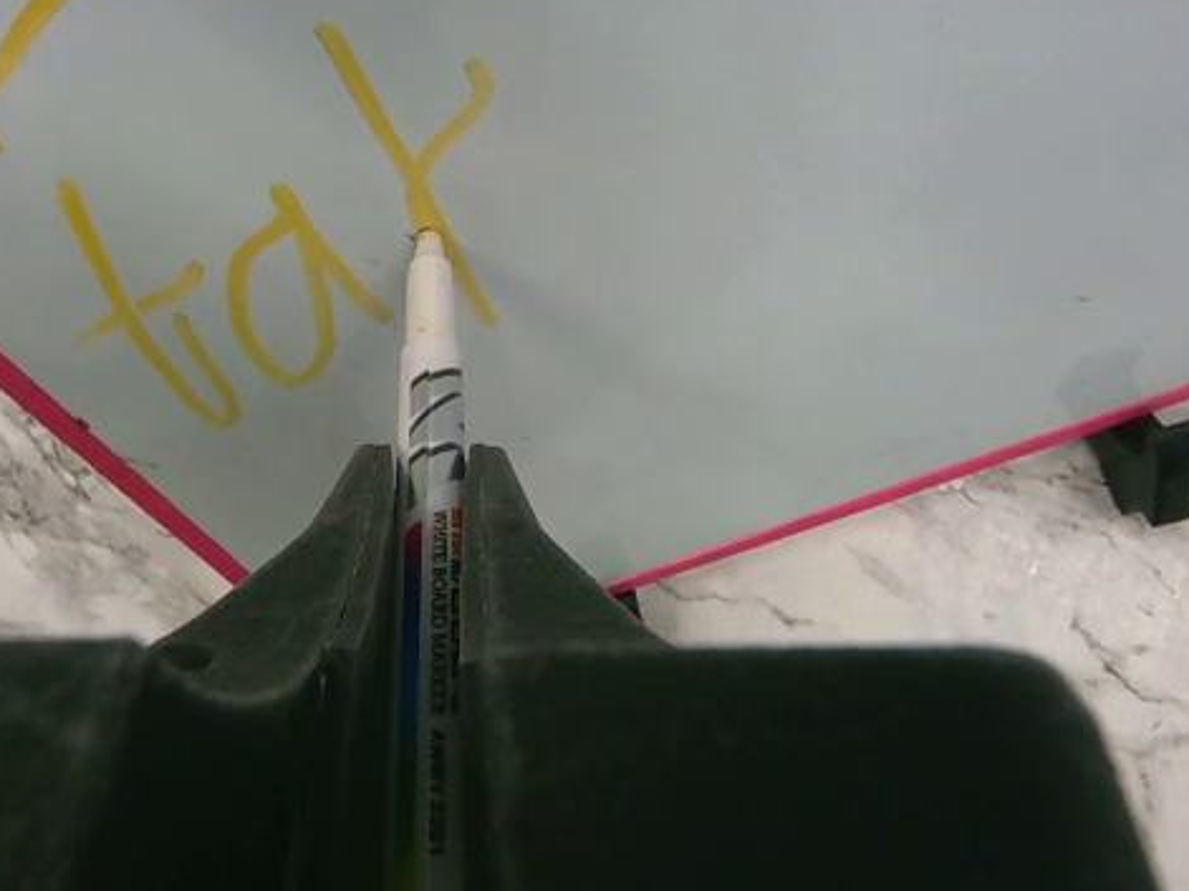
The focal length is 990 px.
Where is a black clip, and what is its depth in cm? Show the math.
Position in the image: (1152, 463)
Opposite edges: (1147, 415), (1147, 521)
Apparent size = 521 - 415 = 106 px
Real size: about 2.8 cm
Depth = focal length * real size / apparent size = 990 * 2.8 / 106 = 26.2 cm
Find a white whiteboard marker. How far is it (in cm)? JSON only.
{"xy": [427, 400], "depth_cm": 14.7}
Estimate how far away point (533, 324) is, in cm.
19.6
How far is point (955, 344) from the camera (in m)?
0.229
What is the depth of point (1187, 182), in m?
0.203
